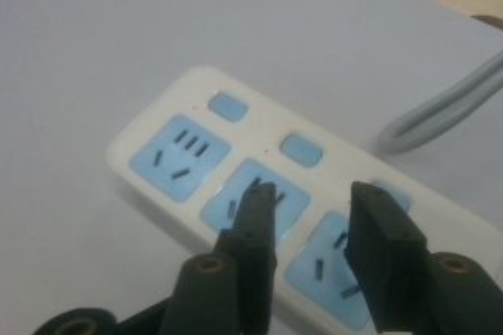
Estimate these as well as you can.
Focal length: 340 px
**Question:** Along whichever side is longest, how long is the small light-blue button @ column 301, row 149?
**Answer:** roughly 1.8 centimeters

